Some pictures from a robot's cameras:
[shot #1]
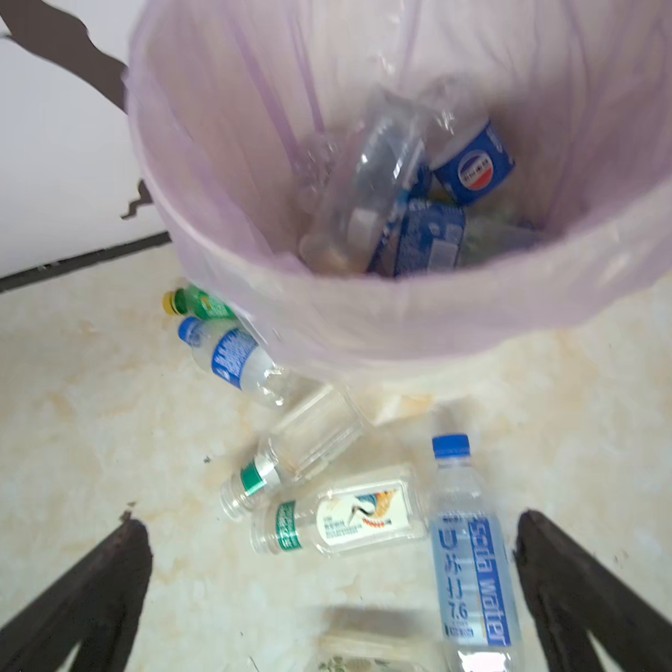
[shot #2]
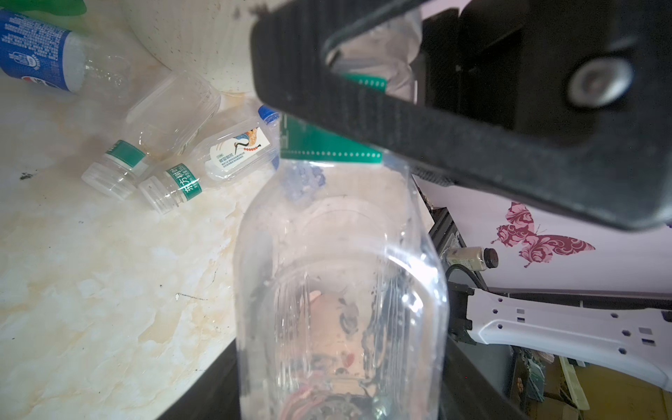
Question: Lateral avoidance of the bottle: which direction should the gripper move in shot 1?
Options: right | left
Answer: left

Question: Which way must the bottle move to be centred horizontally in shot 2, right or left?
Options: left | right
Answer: right

